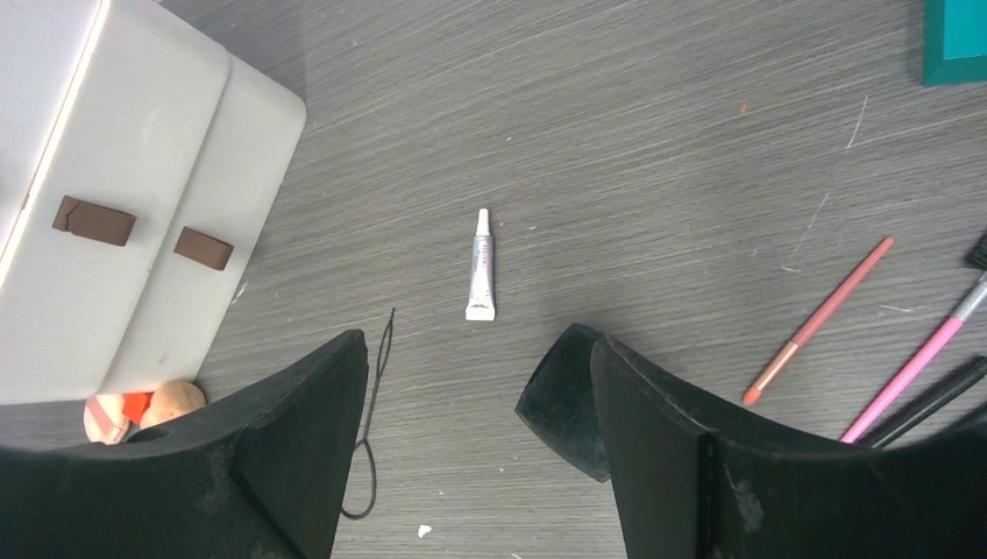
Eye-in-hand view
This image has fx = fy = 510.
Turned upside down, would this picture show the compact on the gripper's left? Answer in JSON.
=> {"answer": "yes"}
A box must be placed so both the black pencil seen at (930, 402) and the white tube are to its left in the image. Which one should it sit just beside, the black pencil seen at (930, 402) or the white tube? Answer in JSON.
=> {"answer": "the black pencil"}
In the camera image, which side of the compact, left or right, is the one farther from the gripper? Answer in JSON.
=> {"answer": "right"}
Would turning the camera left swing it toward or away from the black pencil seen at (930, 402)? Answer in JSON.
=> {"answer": "away from"}
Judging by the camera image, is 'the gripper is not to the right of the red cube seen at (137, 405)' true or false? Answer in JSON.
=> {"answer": "false"}
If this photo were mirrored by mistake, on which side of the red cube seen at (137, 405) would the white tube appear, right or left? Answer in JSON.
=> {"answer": "left"}
